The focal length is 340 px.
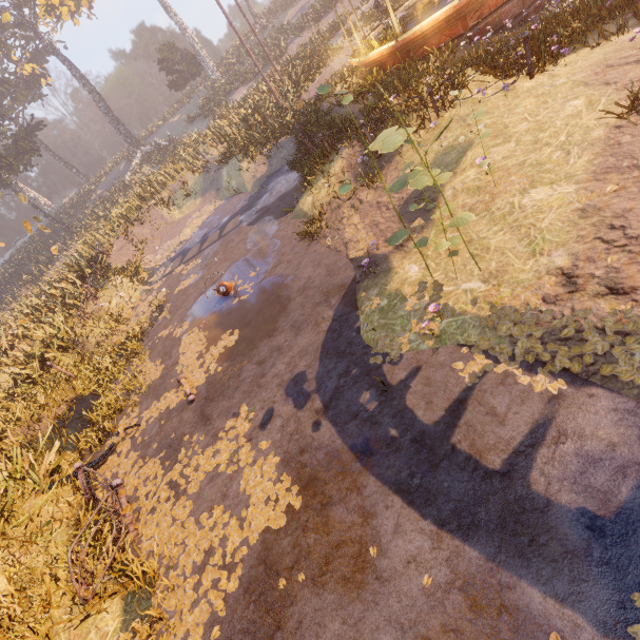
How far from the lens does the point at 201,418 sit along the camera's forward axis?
7.23 metres

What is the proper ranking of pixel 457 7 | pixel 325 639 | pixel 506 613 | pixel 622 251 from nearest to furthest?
pixel 506 613, pixel 325 639, pixel 622 251, pixel 457 7

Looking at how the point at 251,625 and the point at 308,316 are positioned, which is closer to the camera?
the point at 251,625

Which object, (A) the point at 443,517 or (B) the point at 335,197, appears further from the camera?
(B) the point at 335,197

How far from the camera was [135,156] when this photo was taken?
4428cm

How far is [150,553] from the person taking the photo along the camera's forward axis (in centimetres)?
562

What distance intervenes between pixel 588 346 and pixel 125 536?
7932 millimetres

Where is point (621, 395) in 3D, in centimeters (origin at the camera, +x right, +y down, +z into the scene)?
(309, 78, 341)

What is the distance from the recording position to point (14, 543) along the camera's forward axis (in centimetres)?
614

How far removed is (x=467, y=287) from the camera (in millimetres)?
5158

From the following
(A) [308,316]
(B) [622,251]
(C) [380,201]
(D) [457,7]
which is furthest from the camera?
(D) [457,7]

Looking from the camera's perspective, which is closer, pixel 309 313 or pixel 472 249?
pixel 472 249

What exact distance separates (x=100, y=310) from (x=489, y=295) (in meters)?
16.6

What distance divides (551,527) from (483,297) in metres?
2.88

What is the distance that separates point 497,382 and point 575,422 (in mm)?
893

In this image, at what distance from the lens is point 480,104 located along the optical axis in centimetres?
785

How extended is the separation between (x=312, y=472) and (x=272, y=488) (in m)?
0.72

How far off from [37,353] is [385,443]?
48.1ft

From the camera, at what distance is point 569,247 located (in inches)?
172

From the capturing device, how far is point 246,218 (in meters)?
14.7

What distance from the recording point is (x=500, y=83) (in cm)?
804

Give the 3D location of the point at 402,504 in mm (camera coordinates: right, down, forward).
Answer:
(967, 2167, 3917)

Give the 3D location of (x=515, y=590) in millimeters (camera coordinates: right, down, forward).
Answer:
(1736, 2411, 2945)
